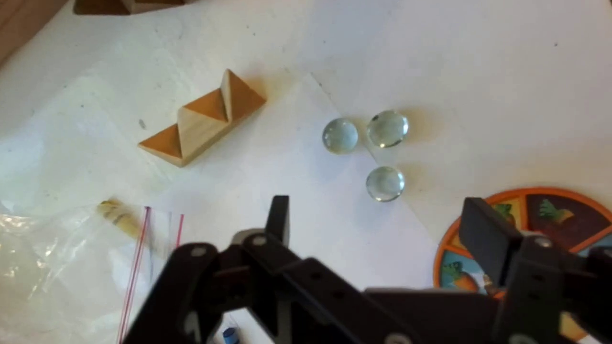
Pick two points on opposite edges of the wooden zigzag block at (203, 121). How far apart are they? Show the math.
Physical span ≈ 5.9 cm
Opposite edges: (160, 157), (248, 84)
Apparent span = √((248 - 160)² + (157 - 84)²) = 114 px
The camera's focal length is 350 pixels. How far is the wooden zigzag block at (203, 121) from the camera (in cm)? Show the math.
Depth = focal length · physical span / apparent span = 350 · 5.9 / 114 = 18.1 cm
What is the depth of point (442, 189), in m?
0.181
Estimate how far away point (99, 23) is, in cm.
18.4
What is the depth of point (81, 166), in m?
0.209
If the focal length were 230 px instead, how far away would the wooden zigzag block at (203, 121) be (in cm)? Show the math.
Depth = focal length · physical span / apparent span = 230 · 5.9 / 114 = 11.9 cm
